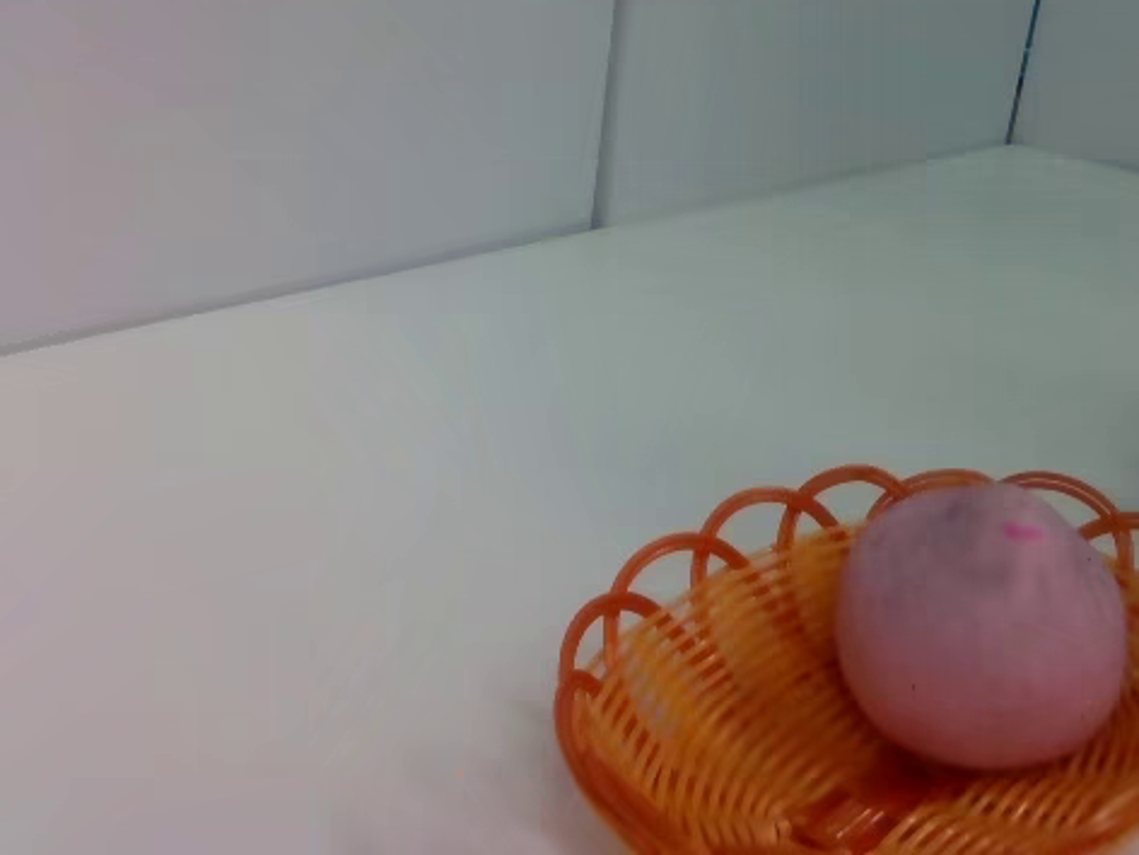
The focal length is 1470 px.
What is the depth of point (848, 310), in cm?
59.5
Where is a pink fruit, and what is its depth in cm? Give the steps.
Position in the image: (978, 612)
Opposite edges: (838, 627), (1125, 627)
Size in pixels = 1125 − 838 = 287 px
Physical size ≈ 6.1 cm
Distance = focal length × physical size ÷ size in pixels = 1470 × 6.1 ÷ 287 = 31.2 cm
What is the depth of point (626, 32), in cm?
62.5
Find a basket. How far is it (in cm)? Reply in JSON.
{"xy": [715, 735], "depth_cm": 30.7}
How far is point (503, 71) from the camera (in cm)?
57.9
